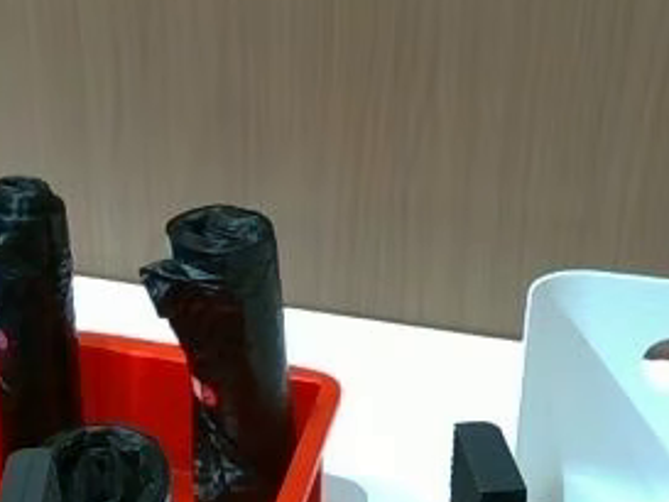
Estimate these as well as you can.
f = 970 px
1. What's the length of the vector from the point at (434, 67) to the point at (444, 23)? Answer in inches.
Roughly 1.1 in in a straight line.
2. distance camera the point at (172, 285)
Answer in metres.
The point at (172, 285) sits about 0.391 m away.
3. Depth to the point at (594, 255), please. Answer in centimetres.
I'd estimate 61.6 cm.
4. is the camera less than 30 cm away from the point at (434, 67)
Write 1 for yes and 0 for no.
0
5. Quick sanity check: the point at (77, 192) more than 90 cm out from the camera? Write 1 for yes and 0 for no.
0
